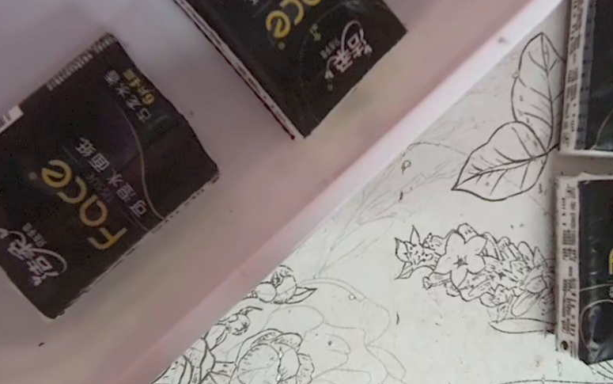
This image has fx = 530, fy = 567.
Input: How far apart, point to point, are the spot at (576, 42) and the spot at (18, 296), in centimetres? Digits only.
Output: 20.4
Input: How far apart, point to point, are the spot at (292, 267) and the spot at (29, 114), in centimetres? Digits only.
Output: 8.9
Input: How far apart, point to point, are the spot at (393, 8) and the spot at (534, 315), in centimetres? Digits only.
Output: 12.1
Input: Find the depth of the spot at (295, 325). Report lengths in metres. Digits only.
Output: 0.189
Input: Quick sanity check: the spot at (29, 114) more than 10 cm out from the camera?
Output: Yep.
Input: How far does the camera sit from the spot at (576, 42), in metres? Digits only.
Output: 0.187
